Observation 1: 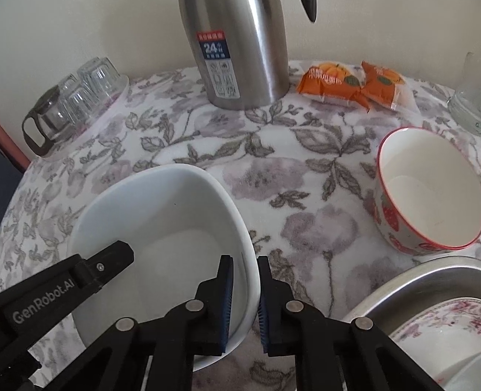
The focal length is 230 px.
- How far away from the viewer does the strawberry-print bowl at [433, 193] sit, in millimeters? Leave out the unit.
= 178
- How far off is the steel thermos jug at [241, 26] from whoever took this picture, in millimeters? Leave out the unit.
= 202
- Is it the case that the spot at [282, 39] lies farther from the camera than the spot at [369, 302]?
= yes
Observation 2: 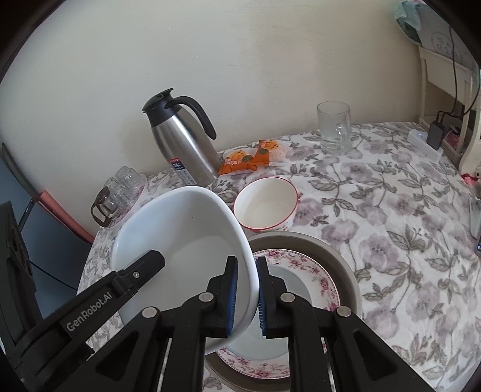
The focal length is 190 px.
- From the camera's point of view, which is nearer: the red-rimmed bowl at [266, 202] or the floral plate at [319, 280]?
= floral plate
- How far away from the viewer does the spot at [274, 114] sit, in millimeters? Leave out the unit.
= 500
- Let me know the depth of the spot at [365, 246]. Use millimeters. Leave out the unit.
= 260
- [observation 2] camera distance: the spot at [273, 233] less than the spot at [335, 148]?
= yes
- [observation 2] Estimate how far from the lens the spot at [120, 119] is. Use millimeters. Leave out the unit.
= 505
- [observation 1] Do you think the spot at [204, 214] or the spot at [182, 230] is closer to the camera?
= spot at [204, 214]
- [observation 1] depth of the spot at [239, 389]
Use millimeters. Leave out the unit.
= 130
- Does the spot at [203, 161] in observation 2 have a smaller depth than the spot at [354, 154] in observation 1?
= no
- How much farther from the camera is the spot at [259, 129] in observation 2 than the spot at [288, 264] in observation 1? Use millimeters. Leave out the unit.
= 365
